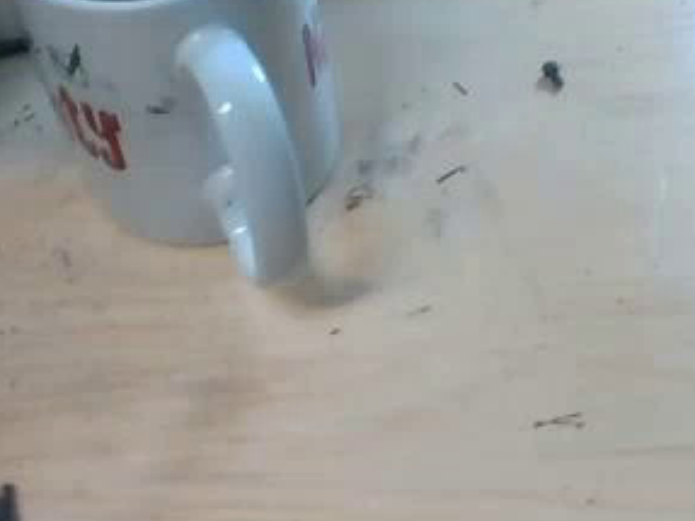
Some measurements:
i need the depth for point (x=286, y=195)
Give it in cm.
roughly 37.4 centimetres
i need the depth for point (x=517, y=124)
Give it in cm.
roughly 46.0 centimetres
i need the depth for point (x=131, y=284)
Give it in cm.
roughly 43.6 centimetres
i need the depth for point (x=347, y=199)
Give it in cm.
roughly 44.8 centimetres
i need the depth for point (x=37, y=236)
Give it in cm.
roughly 45.2 centimetres
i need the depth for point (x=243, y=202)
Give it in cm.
roughly 37.6 centimetres
